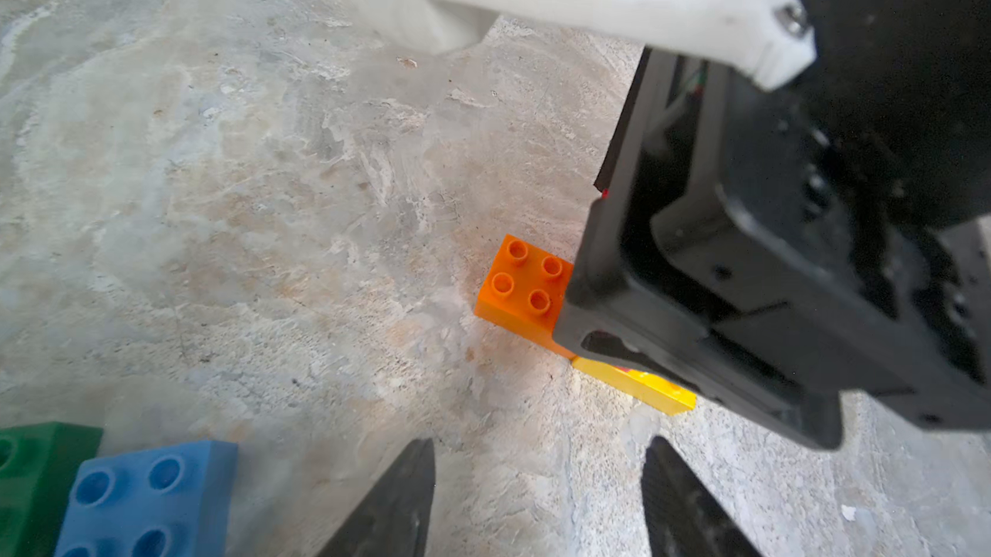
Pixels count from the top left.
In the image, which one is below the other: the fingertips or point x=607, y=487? point x=607, y=487
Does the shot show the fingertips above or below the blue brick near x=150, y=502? above
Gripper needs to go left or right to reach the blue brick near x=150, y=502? left
